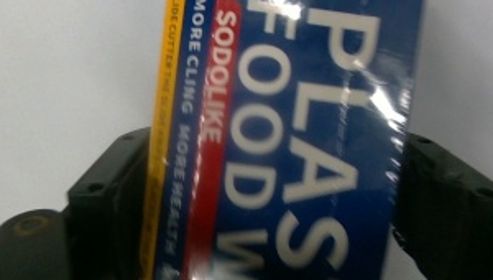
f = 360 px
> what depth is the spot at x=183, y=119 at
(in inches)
2.9
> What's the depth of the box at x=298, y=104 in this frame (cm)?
7.1
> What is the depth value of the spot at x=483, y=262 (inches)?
2.8
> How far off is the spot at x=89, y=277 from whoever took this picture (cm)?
7.2
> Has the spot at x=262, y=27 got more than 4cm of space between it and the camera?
Yes.
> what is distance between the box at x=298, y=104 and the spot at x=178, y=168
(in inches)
1.1
